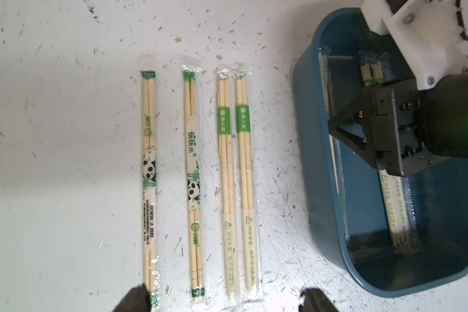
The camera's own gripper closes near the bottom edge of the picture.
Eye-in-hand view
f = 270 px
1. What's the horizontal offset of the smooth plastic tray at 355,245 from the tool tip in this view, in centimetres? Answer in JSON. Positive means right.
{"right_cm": 13.9}
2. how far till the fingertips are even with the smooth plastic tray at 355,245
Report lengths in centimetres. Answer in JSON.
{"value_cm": 15.1}
